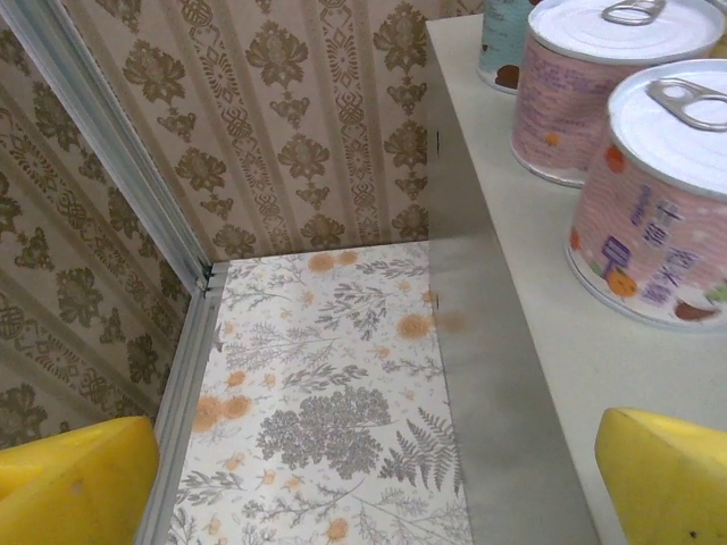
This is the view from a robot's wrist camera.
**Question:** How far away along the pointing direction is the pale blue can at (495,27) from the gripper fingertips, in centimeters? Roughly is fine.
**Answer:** 22 cm

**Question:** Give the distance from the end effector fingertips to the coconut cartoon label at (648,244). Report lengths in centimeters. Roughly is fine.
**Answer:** 11 cm

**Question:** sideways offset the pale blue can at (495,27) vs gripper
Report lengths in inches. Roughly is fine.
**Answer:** 3 in to the right

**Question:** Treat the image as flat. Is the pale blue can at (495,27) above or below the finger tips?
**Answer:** above

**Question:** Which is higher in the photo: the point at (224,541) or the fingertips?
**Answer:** the fingertips

